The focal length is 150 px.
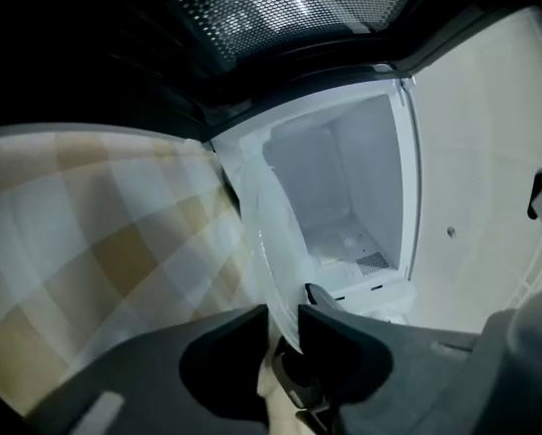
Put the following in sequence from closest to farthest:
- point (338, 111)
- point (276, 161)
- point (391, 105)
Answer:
point (391, 105) < point (338, 111) < point (276, 161)

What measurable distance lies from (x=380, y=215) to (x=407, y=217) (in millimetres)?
80

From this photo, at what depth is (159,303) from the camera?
0.232 ft

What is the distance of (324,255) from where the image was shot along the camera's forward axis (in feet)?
1.074

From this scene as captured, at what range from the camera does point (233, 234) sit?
0.179 meters

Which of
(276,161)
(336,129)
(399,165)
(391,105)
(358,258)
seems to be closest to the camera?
(391,105)

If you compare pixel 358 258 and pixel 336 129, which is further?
pixel 336 129

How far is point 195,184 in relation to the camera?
0.145 m

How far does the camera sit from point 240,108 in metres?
0.112

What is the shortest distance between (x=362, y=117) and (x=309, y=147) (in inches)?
7.50

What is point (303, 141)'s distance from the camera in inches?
14.59

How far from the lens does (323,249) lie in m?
0.345

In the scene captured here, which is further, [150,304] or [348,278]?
[348,278]

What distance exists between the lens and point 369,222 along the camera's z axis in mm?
311

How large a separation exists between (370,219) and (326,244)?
121 mm

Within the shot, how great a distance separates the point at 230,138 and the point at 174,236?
4.63 inches

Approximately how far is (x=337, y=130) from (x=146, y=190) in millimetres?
392

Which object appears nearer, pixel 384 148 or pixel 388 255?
pixel 384 148

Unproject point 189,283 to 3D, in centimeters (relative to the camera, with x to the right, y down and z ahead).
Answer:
(-6.0, 4.7, 9.8)

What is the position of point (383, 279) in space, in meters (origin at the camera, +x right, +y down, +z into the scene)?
(0.202, 0.111, 0.216)

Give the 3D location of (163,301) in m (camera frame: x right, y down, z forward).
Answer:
(-0.066, 0.049, 0.074)

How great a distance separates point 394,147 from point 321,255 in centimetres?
26.1

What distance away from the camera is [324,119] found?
0.297 metres
